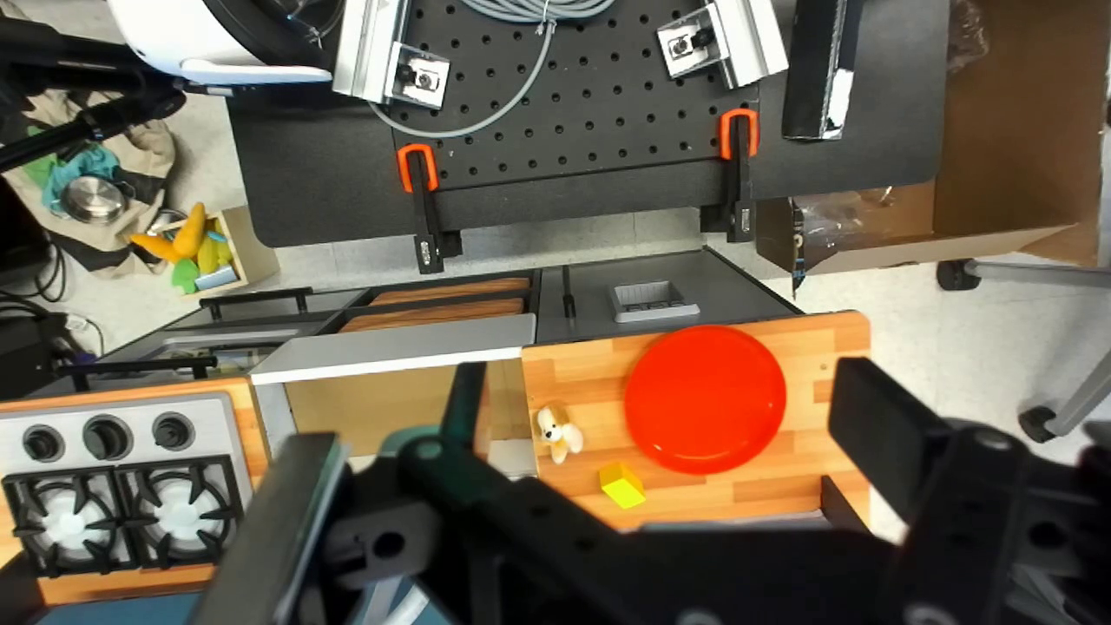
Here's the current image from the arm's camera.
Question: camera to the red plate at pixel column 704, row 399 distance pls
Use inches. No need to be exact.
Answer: 28 inches.

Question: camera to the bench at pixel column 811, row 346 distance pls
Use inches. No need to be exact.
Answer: 28 inches.

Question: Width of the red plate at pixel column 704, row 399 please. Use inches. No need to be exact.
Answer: 7 inches.

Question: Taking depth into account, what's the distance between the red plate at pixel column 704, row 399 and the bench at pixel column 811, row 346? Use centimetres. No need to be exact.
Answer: 13 centimetres.

